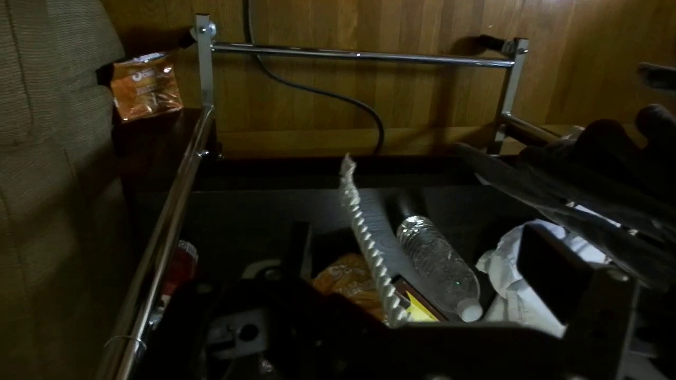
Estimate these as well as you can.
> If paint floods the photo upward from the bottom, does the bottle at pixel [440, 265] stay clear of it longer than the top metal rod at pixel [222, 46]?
no
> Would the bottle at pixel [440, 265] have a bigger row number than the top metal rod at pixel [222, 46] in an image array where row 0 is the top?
yes
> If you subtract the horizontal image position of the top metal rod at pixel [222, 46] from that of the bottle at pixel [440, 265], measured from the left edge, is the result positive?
yes
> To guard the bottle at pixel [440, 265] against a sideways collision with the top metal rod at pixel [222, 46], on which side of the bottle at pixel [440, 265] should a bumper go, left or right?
left
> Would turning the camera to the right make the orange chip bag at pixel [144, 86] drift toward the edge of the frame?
yes
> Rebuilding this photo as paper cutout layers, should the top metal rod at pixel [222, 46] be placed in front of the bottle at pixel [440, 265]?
no
